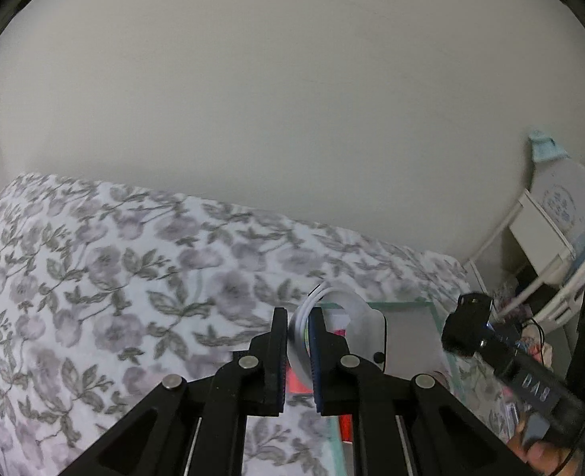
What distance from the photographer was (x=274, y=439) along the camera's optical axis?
0.672 feet

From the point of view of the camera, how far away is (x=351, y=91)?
1.148 ft

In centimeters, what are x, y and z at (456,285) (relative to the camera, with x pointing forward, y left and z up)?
(49.1, -39.7, -11.0)

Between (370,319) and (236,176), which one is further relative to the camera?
(236,176)

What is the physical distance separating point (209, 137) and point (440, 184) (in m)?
0.474

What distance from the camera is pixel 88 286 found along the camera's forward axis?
10.18 inches

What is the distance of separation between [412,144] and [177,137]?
439 mm

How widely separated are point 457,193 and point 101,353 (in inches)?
27.85

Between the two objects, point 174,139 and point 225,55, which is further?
point 174,139

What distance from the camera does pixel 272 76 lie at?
13.26 inches

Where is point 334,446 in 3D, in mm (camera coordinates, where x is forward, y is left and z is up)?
(202, -47, -237)

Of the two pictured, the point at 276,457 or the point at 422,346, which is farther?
the point at 422,346

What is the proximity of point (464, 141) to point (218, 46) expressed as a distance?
491 millimetres

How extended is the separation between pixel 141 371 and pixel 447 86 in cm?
64.1

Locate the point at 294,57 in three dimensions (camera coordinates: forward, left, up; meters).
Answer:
(0.315, -0.003, 0.290)

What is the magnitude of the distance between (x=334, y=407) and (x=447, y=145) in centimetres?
50.5

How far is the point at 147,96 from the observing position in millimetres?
336

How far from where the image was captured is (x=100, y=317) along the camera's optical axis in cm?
23.7

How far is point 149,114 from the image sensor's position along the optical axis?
358 mm

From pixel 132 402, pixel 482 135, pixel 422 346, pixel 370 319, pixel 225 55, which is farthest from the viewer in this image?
pixel 482 135

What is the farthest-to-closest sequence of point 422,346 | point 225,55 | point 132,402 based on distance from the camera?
point 422,346 → point 225,55 → point 132,402

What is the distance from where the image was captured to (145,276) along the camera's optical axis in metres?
0.305

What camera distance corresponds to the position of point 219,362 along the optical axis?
256 millimetres
